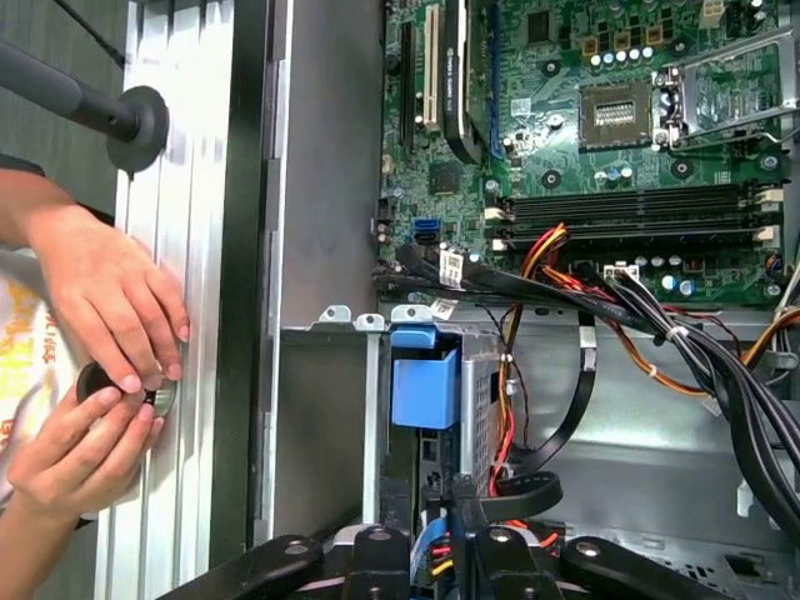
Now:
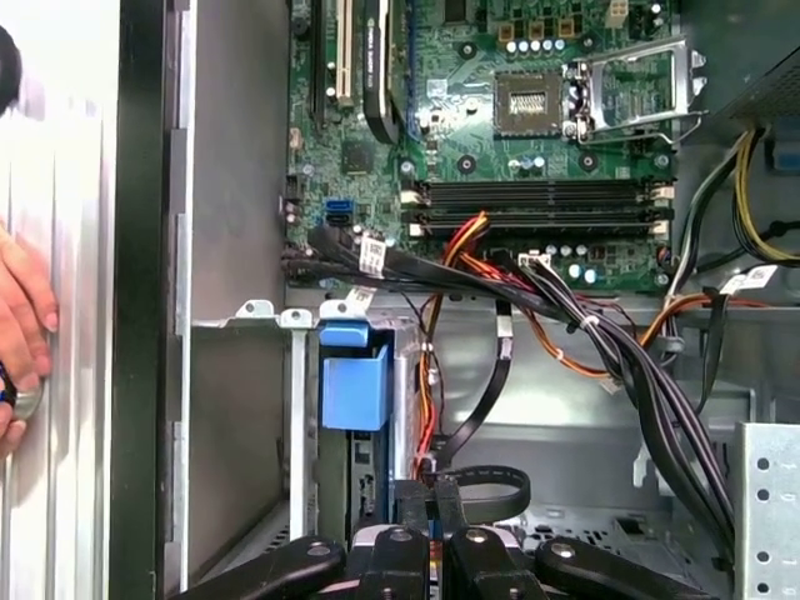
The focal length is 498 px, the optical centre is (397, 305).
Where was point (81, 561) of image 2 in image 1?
[200, 547]
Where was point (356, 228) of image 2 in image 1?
[442, 244]
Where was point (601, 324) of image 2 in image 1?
[691, 335]
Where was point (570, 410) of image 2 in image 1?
[670, 432]
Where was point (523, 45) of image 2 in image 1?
[608, 57]
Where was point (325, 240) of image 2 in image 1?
[411, 256]
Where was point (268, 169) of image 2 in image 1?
[360, 193]
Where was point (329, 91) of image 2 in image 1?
[417, 119]
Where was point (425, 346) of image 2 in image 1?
[504, 357]
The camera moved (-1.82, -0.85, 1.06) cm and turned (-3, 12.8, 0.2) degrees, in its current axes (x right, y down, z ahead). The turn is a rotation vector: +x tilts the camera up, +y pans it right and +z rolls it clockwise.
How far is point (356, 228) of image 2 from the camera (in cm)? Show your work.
Same point in image 1: (442, 244)
Lens distortion: small
Corrected for the turn = (442, 244) rotated by (3, -12.8, -0.2) degrees = (330, 217)
Parallax in x = 330 - 356 = -26 px
Pixels from centre = 330 - 397 = -67 px
Depth = (focal length * move right - pixels from centre * move ahead) / parallax = (498 * (-1.82) - (-67) * 1.06) / (-26) = (-906.36 - (-71.02)) / (-26) = -835.34 / (-26) = 32.1 cm
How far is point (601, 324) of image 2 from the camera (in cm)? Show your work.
Same point in image 1: (691, 335)
Lens distortion: small
Corrected for the turn = (691, 335) rotated by (3, -12.8, -0.2) degrees = (556, 306)
Parallax in x = 556 - 601 = -45 px
Pixels from centre = 556 - 397 = 159 px
Depth = (focal length * move right - pixels from centre * move ahead) / parallax = (498 * (-1.82) - 159 * 1.06) / (-45) = (-906.36 - 168.54) / (-45) = -1074.9 / (-45) = 23.9 cm
